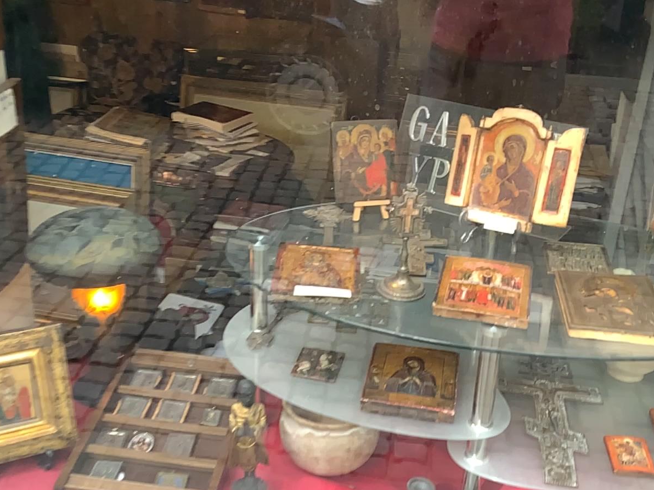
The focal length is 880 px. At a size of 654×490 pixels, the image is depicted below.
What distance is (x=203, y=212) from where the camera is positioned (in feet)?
3.77

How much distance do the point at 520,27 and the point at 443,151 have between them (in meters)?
0.17

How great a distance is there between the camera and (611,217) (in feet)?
3.59

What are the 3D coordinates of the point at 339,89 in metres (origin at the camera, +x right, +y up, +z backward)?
(0.02, 0.19, -1.05)

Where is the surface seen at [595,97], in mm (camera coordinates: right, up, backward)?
(313, 172, -1025)

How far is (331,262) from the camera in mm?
1390

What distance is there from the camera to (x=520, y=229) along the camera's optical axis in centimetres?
115

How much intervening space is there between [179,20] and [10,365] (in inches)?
29.6

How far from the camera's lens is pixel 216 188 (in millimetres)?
1119

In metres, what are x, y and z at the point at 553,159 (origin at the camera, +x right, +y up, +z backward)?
(0.28, 0.11, -1.09)

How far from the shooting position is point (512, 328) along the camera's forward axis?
122 cm

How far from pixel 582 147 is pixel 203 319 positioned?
3.69 ft

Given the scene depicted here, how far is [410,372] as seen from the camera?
4.70ft

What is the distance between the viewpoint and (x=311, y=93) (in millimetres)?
1050

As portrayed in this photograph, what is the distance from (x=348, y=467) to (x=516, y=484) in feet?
0.96

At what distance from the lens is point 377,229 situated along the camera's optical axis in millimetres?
1391
